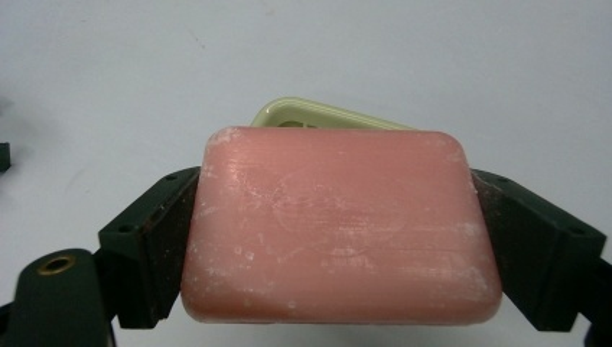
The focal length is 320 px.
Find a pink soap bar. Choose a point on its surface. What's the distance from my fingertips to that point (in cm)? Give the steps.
Where the fingertips would meet: pixel (330, 191), depth ≈ 11.2 cm
Pink soap bar: pixel (338, 236), depth ≈ 7.3 cm
Forward = object depth - fingertip depth = 7.3 - 11.2 = -3.9 cm
Right of the fingertips ≈ -0.1 cm
Down from the fingertips ≈ 0.8 cm
Straight-line distance = √(forward² + right² + down²) = √((-3.9)² + (-0.1)² + 0.8²) = 4.0 cm
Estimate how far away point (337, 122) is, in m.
0.19
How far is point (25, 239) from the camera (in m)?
0.21
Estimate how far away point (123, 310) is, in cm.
6.6
